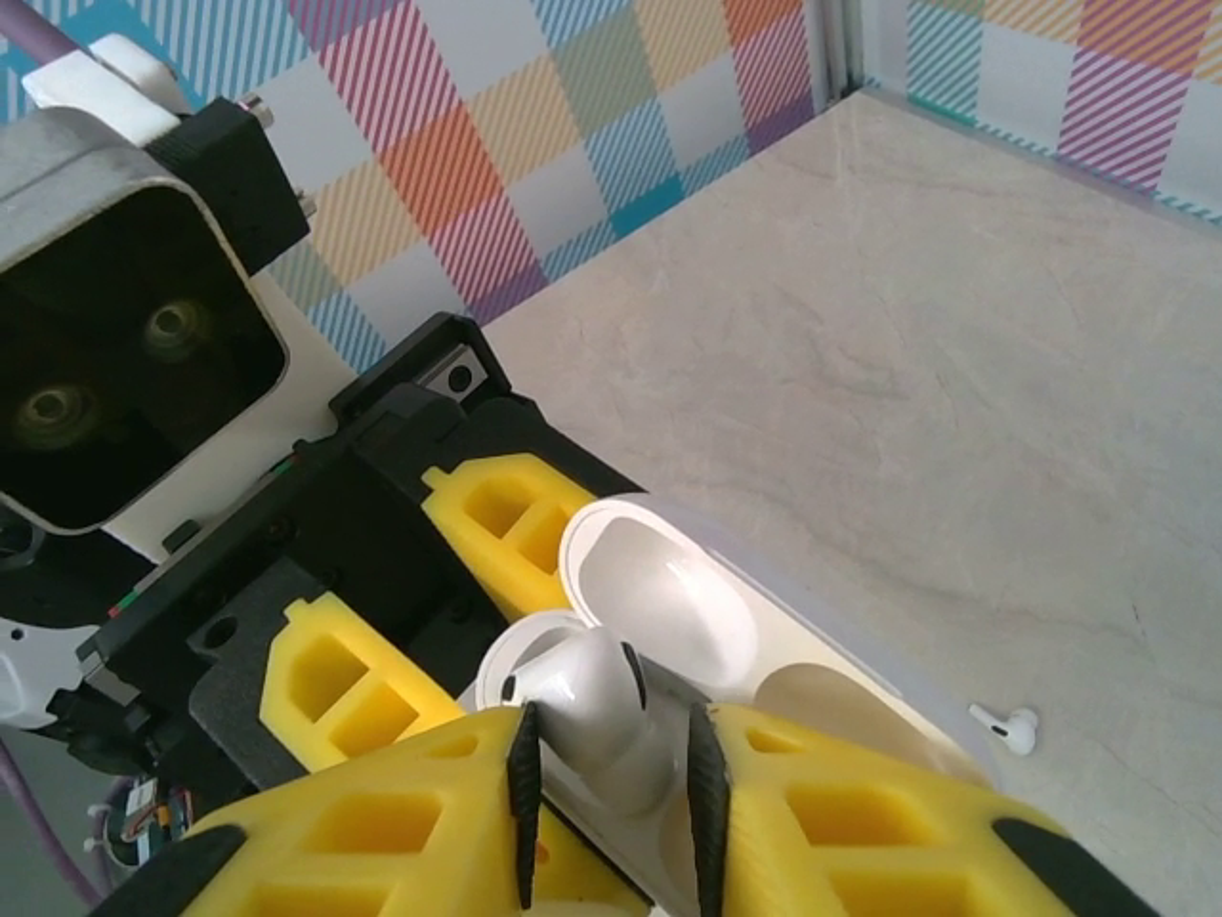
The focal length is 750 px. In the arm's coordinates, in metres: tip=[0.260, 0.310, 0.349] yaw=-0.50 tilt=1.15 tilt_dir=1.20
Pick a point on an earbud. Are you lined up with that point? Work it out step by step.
Earbud: pixel (587, 682)
Where the gripper would land if lowered vertically: (613, 744)
Error right in the picture ≈ 0.000 m
Error up in the picture ≈ 0.004 m
Picture right, in the arm's axes = (cos(yaw), sin(yaw)) = (cos(-0.50), sin(-0.50)) = (0.878, -0.479)
Picture up, in the arm's axes = (-sin(yaw), cos(yaw)) = (0.479, 0.878)
Move = error right × picture right + error up × picture up = 0.000 × (0.878, -0.479) + 0.004 × (0.479, 0.878) = (0.002, 0.004) m
New position = tip + move = (0.260, 0.310) + (0.002, 0.004) = (0.262, 0.314) m
Distance to move = √(0.002² + 0.004²) = 0.004 m
Lined up (within 0.02 m)? 0.004 < 0.02, so yes
